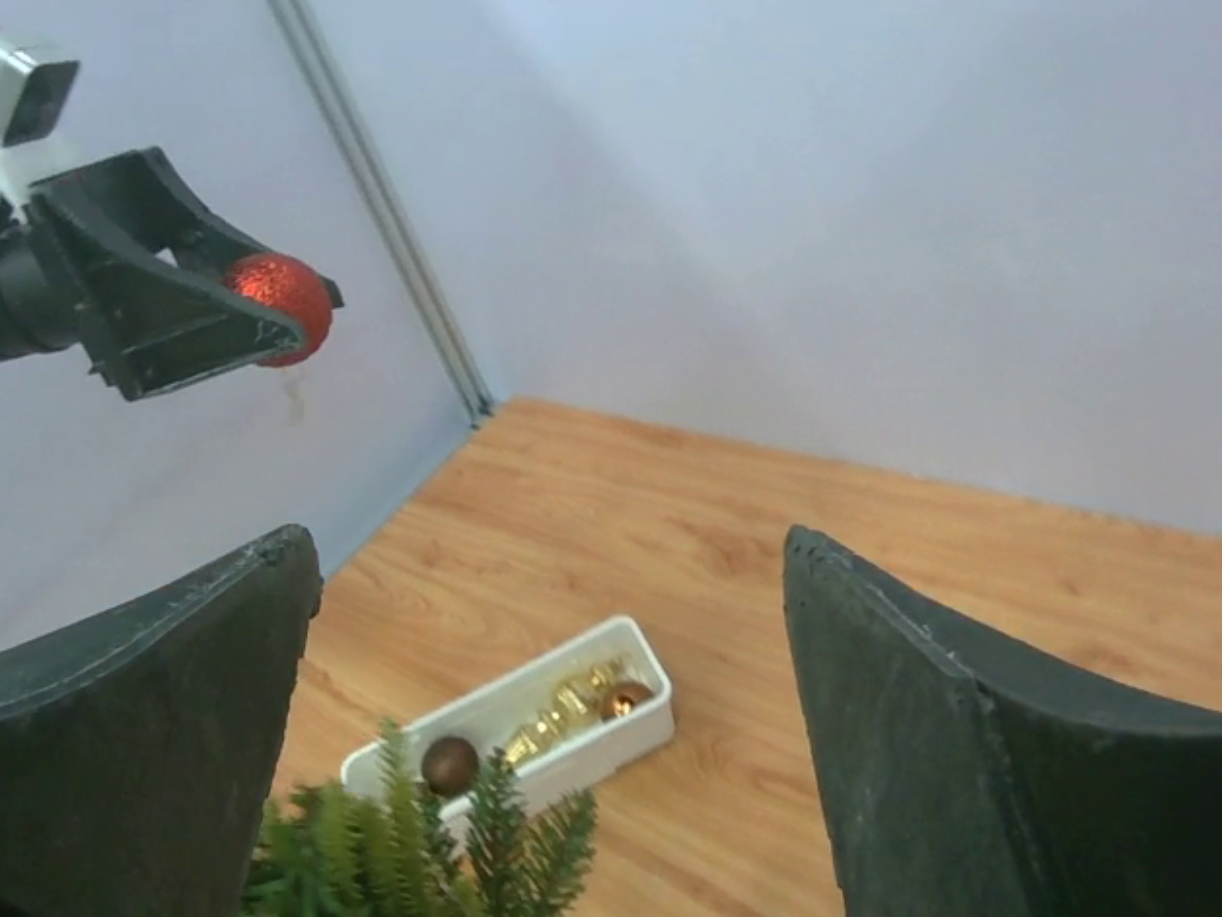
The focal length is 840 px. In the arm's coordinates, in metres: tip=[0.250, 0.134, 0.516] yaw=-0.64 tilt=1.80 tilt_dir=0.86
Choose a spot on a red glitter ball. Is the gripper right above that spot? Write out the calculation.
Red glitter ball: at (271, 279)
Spot straight below the gripper: below the image
Offset right in the image: about -0.162 m
Offset up in the image: about 0.270 m
Image right, in the arm's axes = (cos(yaw), sin(yaw)) = (cos(-0.64), sin(-0.64)) = (0.802, -0.597)
Image up, in the arm's axes = (-sin(yaw), cos(yaw)) = (0.597, 0.802)
Move = offset right * image right + offset up * image up = -0.162 * (0.802, -0.597) + 0.270 * (0.597, 0.802) = (0.031, 0.313) m
Target = tip + move = (0.250, 0.134) + (0.031, 0.313) = (0.281, 0.447) m
Length of the move = sqrt(0.031^2 + 0.313^2) = 0.315 m
Lined up (within 0.02 m)? 0.315 >= 0.02, so no
